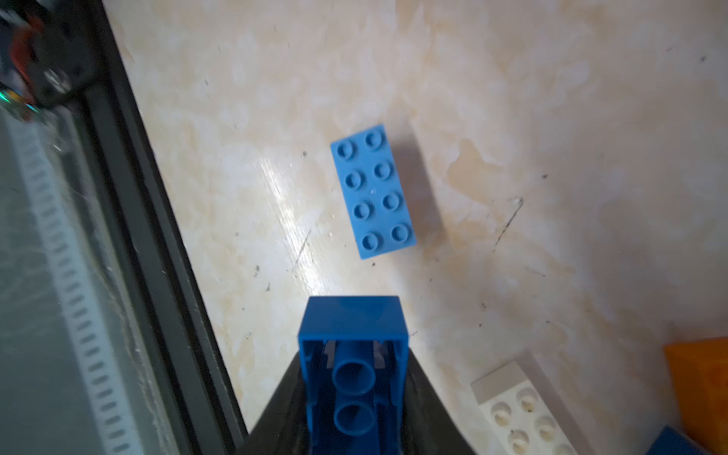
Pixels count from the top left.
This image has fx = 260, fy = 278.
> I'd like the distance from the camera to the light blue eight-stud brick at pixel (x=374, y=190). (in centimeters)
13.6 cm
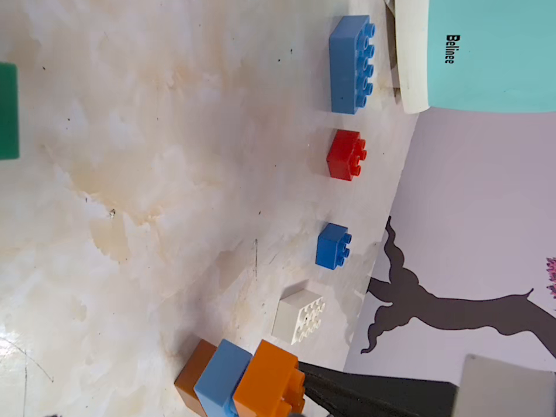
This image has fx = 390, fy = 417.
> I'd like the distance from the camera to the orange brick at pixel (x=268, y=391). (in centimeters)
18.9 cm
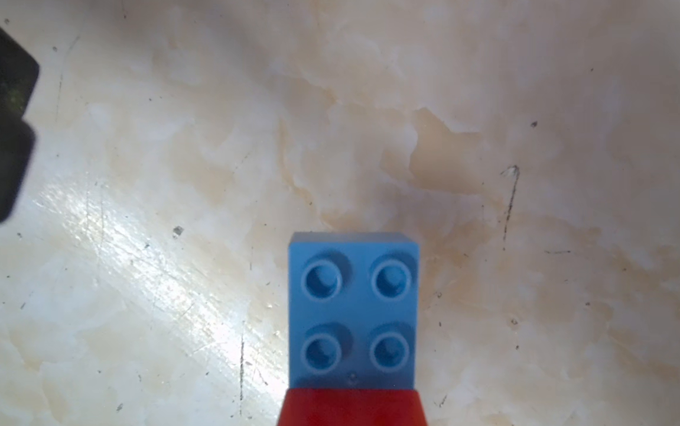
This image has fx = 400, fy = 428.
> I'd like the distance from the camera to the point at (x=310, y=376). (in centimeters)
9.5 cm
